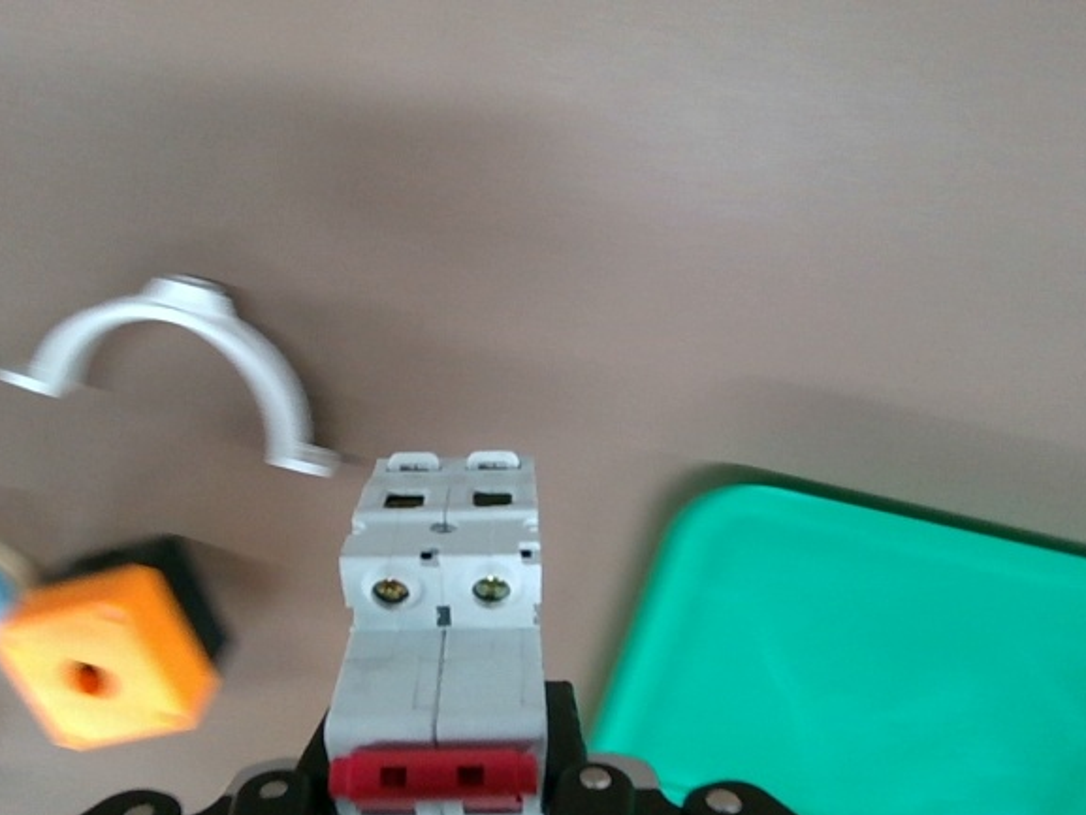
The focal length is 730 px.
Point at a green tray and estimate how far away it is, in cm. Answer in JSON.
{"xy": [879, 667], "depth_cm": 40.0}
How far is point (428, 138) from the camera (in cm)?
30.2
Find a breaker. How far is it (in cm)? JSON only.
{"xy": [435, 723], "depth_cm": 11.4}
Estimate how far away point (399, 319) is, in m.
0.33
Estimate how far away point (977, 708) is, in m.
0.41
